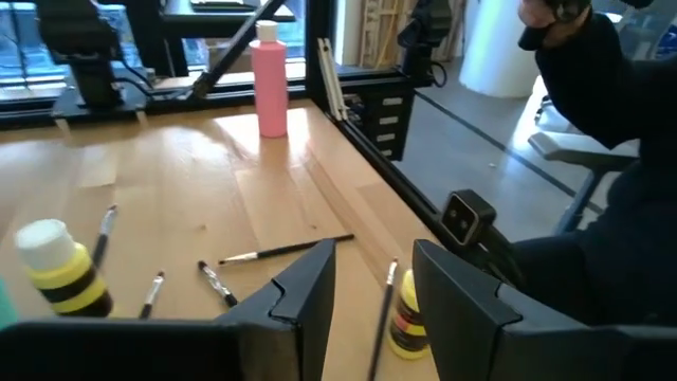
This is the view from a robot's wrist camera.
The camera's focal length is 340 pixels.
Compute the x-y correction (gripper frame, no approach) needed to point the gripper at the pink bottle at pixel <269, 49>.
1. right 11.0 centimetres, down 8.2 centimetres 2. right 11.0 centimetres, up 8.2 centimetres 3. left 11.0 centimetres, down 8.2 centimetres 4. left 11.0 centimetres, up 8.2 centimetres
4
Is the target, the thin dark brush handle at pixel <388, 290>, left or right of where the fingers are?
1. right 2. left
1
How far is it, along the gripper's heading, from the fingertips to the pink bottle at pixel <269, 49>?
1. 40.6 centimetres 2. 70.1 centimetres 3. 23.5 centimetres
1
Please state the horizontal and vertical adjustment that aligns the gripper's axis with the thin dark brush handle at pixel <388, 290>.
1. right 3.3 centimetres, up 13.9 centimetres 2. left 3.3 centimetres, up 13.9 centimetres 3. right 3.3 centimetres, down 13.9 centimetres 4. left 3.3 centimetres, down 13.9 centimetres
3
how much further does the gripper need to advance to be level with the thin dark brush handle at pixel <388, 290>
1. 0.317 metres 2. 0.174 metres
2
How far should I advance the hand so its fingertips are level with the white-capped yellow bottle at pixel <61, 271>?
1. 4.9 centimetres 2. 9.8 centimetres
2
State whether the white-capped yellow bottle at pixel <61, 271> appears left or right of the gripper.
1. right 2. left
2
